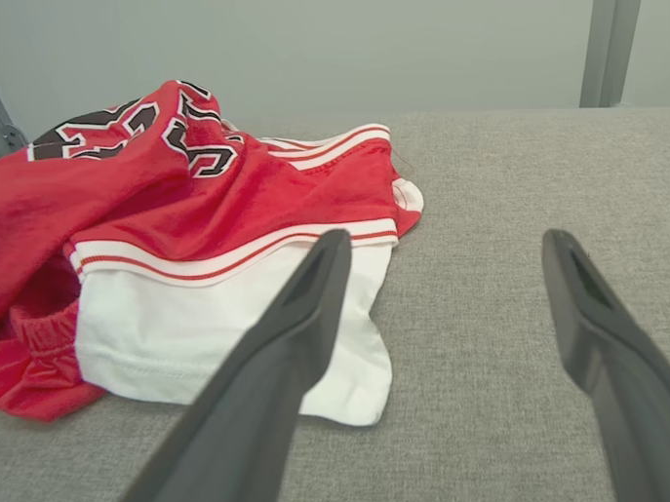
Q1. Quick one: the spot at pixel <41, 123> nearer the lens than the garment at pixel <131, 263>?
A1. No.

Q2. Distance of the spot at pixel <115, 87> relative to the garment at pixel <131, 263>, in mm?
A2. Somewhere around 710mm.

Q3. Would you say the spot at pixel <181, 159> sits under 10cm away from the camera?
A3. No.

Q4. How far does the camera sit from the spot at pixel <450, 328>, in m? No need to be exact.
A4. Roughly 0.22m from the viewpoint.

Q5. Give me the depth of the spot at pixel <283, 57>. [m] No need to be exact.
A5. Depth: 0.74m.

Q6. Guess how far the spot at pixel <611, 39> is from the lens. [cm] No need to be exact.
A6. Around 62cm.

